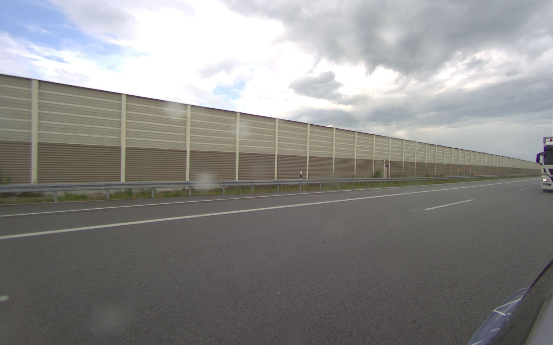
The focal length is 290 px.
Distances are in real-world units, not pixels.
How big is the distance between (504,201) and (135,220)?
15.3m

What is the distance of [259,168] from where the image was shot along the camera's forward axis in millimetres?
23373

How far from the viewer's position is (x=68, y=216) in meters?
8.54

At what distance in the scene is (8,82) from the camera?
1365 centimetres

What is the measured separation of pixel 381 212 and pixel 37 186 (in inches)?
546

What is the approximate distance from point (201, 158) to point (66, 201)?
29.4ft

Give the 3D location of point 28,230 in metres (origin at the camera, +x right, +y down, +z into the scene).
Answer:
(-5.64, 1.37, 6.62)

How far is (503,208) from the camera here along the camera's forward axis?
10.7m

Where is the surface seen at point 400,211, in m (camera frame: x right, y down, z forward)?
(4.43, 1.42, 9.94)

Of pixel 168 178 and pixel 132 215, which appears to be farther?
pixel 168 178

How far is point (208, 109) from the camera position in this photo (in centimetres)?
2047

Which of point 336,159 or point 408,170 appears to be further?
point 408,170

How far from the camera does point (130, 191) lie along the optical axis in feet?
53.9

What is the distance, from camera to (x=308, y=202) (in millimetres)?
12480

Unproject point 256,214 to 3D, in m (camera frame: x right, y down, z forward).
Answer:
(-0.52, 1.39, 9.08)

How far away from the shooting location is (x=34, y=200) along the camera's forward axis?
1341 centimetres

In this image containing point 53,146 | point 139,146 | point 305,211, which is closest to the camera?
point 305,211

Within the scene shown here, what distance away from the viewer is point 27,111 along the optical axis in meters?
14.1

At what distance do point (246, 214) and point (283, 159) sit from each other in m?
16.3

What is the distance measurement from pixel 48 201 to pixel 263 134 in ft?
49.3

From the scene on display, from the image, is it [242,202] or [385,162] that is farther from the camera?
[385,162]

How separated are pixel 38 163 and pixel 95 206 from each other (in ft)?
21.4

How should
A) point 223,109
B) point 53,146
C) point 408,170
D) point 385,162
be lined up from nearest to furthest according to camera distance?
1. point 53,146
2. point 223,109
3. point 385,162
4. point 408,170
